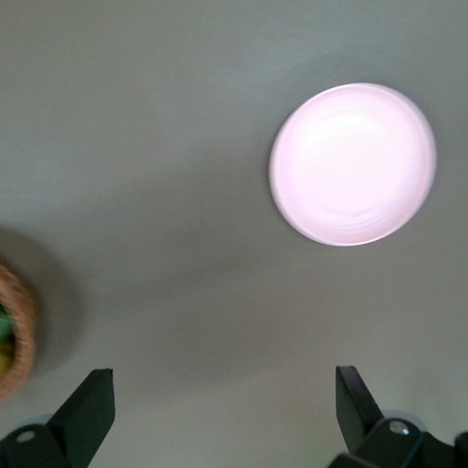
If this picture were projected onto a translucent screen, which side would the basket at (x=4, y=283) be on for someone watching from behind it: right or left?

right

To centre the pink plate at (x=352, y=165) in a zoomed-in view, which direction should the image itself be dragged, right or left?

left

